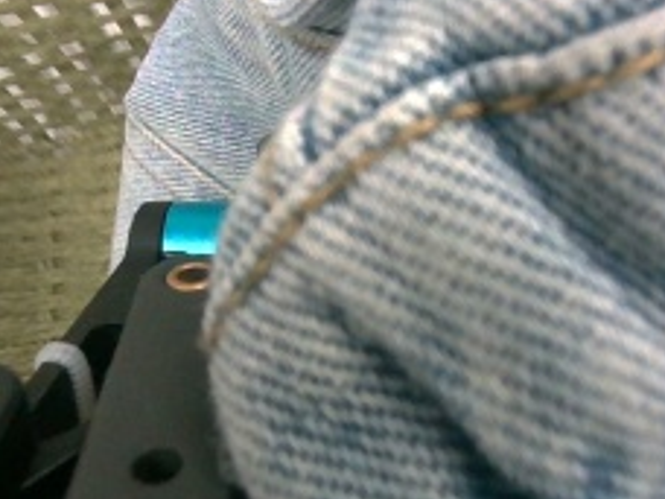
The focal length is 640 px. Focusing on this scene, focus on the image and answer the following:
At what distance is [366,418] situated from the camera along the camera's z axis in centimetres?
5.6

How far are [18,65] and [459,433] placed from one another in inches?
7.78

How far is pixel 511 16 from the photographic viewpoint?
52 mm

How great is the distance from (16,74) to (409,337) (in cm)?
19.6

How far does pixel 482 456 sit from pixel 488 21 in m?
0.037

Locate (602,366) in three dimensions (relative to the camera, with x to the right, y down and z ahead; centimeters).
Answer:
(2.2, 0.9, 5.2)

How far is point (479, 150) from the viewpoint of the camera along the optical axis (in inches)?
2.08

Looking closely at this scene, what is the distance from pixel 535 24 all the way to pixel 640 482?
3.9cm

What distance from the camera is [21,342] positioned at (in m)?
0.219

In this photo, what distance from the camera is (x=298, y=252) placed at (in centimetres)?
5.6

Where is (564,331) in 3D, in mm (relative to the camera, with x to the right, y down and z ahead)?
(19, 7, 52)

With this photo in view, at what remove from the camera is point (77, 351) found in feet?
0.273

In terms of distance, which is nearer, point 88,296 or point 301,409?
point 301,409

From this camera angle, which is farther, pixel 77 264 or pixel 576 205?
pixel 77 264

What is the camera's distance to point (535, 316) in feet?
0.170

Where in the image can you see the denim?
(491,287)

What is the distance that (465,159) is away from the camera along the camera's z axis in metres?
0.053
